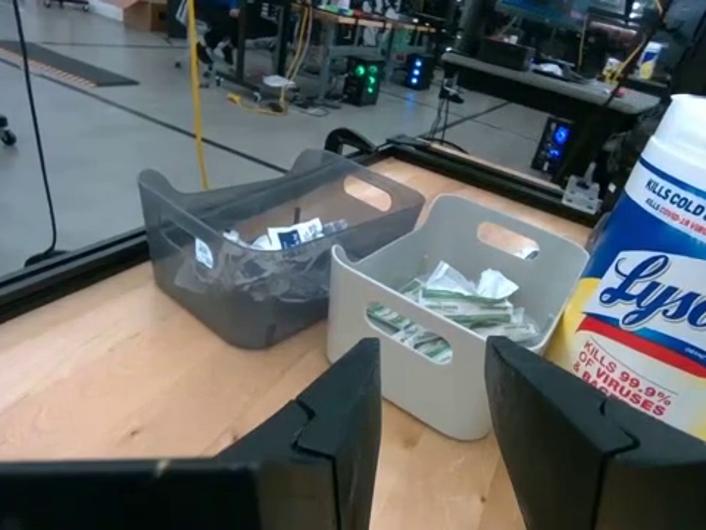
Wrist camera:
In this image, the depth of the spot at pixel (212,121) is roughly 3.077 metres.
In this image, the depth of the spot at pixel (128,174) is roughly 2.273 metres.
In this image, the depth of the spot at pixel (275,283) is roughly 0.297 metres.
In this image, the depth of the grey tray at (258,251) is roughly 0.281 metres.
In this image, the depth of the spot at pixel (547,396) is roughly 0.073 metres.
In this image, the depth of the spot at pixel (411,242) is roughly 0.394 metres.
